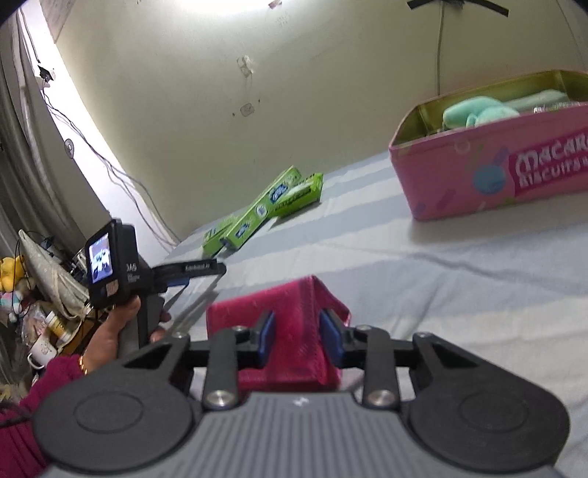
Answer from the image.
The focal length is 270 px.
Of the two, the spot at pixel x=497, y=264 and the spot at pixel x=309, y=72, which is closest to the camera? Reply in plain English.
The spot at pixel x=497, y=264.
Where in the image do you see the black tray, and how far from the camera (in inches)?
I can't spot any black tray.
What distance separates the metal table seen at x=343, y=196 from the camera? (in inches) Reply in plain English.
I don't see the metal table anywhere in the frame.
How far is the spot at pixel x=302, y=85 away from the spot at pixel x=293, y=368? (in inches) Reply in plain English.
About 20.4 in.
